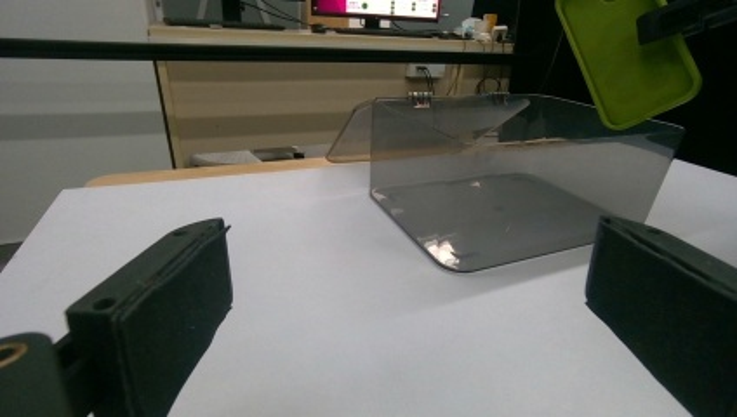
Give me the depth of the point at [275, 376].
Measured from the camera, the point at [275, 376] is 0.190 m away.

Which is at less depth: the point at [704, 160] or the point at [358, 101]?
Depth-wise, of the point at [704, 160] and the point at [358, 101], the nearer is the point at [704, 160].

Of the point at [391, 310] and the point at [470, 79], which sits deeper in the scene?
Ranking the point at [391, 310] and the point at [470, 79] by depth, the farther comes out as the point at [470, 79].

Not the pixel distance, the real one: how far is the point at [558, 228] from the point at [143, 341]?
The real-world distance between the point at [558, 228] and the point at [143, 341] is approximately 0.301 m.

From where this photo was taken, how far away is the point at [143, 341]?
The distance from the camera to the point at [143, 341] comes out to 0.061 m.

